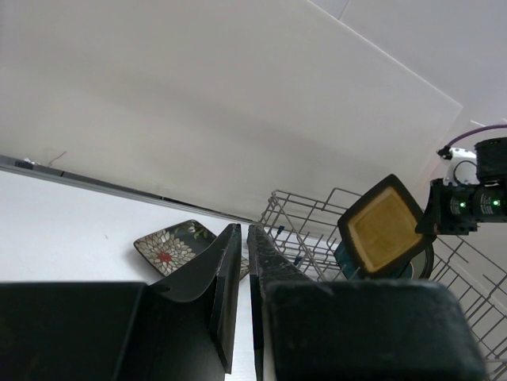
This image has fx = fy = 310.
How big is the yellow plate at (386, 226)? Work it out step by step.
True span ≈ 19.1 cm
Edges: (358, 199), (408, 264)
Apparent span = √((408 − 358)² + (264 − 199)²) = 82 px
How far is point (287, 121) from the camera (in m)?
0.796
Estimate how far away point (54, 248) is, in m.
0.526
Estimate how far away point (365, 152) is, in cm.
91.8
